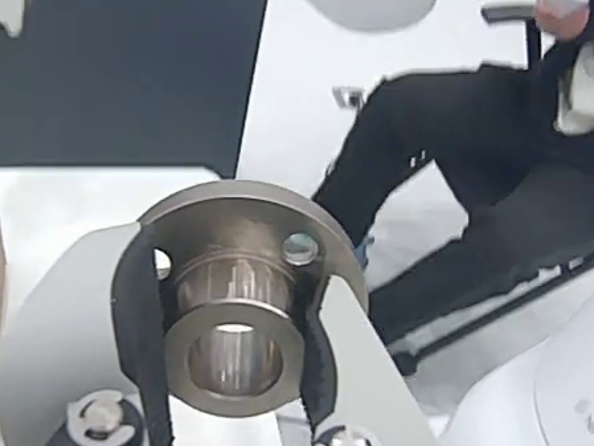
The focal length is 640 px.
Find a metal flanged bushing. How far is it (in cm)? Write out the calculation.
Position in the image: (249, 254)
Edges: (241, 182), (278, 407)
Size in the image = sqrt((278 - 241)^2 + (407 - 182)^2) = 228 px
Actual size ≈ 5.0 cm
Distance = focal length * actual size / size in the image = 640 * 5.0 / 228 = 14.0 cm
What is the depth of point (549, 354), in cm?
40.8
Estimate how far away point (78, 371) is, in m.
0.09
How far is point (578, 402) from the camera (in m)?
0.37
